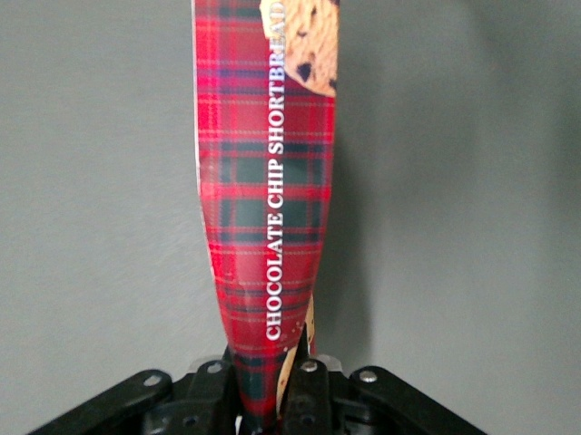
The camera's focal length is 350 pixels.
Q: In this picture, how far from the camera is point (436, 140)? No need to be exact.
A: 8in
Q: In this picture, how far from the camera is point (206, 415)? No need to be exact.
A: 3in
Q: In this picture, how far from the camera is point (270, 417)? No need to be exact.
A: 5in
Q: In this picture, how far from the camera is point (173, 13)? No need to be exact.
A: 8in
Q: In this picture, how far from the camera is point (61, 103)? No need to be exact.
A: 8in
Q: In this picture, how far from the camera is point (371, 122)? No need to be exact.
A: 8in
